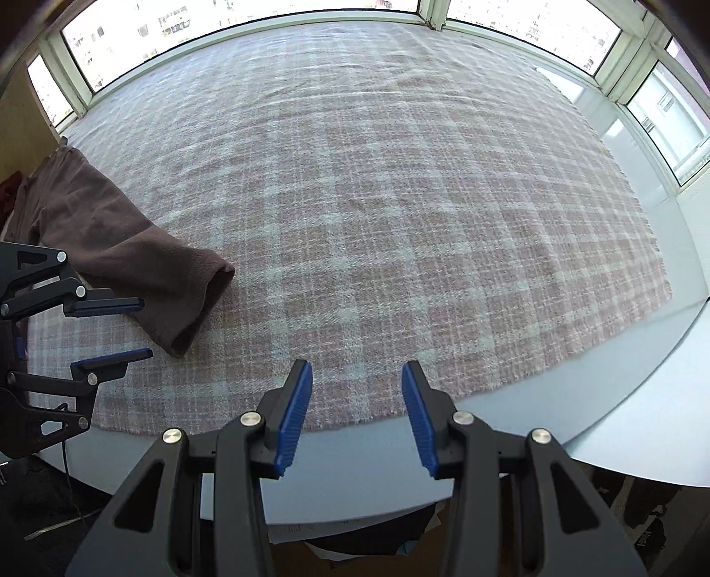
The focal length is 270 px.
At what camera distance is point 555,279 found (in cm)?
19.2

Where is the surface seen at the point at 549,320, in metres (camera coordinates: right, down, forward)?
(0.160, 0.021, 0.181)

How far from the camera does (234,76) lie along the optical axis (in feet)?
0.910

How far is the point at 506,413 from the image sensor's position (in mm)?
159

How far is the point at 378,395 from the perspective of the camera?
0.543 feet

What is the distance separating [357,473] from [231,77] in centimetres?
48.7

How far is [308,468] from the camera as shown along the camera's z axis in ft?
0.471

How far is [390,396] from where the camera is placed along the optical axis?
16.6 cm

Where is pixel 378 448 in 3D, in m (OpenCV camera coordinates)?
(0.015, 0.096, 0.150)

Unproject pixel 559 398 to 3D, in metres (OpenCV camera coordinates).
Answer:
(0.166, 0.084, 0.163)

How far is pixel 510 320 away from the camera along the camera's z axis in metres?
0.181

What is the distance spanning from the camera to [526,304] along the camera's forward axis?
0.185m

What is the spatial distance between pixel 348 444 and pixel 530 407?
136 millimetres

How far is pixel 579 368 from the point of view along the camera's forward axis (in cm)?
16.9
